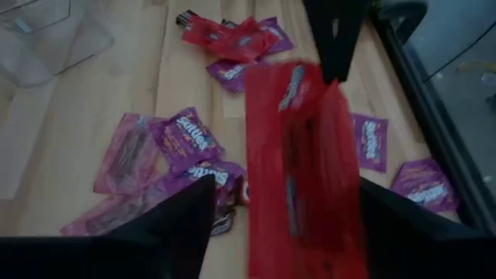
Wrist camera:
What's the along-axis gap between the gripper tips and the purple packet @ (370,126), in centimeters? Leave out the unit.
25.3
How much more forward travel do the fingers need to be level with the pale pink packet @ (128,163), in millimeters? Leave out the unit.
180
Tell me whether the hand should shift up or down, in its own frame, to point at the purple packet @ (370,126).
down
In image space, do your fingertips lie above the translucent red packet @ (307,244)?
Yes.
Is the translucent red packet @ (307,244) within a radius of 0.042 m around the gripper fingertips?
Yes.
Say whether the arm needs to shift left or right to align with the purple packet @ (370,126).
right
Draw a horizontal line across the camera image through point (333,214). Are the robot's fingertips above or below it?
Above.
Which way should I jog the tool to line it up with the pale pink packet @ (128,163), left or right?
left
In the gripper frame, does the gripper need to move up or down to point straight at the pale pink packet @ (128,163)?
down
